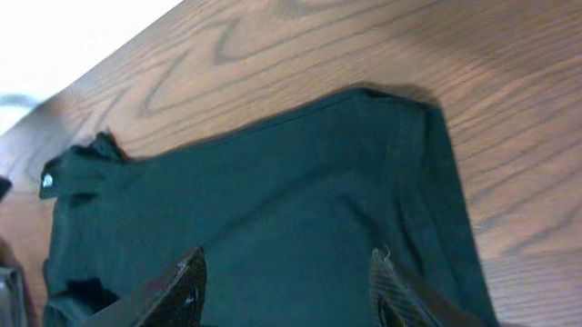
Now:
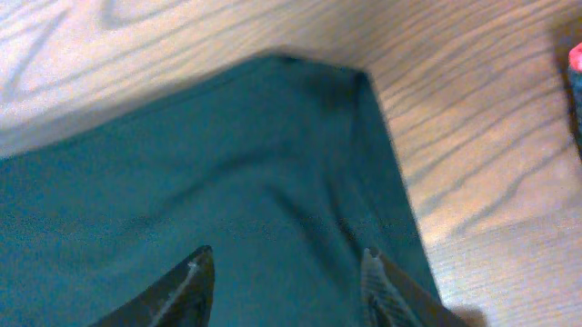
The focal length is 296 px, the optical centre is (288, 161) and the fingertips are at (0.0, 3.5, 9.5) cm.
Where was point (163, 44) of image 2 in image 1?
[260, 77]
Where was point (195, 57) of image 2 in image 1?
[286, 89]
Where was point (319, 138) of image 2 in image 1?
[390, 160]
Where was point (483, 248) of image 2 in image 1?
[535, 270]
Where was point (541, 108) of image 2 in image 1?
out of view
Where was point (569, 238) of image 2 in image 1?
out of view
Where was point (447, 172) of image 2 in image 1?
[503, 197]
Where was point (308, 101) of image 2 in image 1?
[380, 128]
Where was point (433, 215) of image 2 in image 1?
[488, 235]
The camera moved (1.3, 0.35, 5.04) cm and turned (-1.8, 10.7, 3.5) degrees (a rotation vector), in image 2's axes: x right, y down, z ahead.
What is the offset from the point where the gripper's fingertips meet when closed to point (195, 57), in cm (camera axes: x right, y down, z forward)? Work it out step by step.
In image 1: (286, 89)
Lens distortion: small
Without the rotation = (286, 89) rotated by (1.8, -10.7, -3.5) degrees = (225, 79)
Shift in x = 225 - 195 = 30 px
Pixels from centre = 225 - 288 = -63 px
Depth = (focal length * move right - pixels from centre * move ahead) / shift = (296 * 1.3 - (-63) * 5.04) / 30 = (384.8 - (-317.52)) / 30 = 702.32 / 30 = 23.4 cm
Right of the camera = (x - centre x) * depth / focal length = (195 - 288) * 23.4 / 296 = -7.4 cm
Down from the camera = (y - centre y) * depth / focal length = (57 - 161) * 23.4 / 296 = -8.2 cm
From the fingertips = (right, down, depth) - fingertips = (-7.4, -8.2, 23.4) - (0.0, 3.5, 9.5) = (-7.4, -11.7, 13.9) cm
Between the fingers? no
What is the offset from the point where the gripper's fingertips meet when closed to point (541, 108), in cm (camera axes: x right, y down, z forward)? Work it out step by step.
In image 1: out of view, so can't triangulate
Depth ~ 17.6 cm
Right of the camera ~ 15.3 cm
Down from the camera ~ -3.2 cm
From the fingertips = (right, down, depth) - fingertips = (15.3, -3.2, 17.6) - (0.0, 3.5, 9.5) = (15.3, -6.7, 8.1) cm
Between the fingers? no
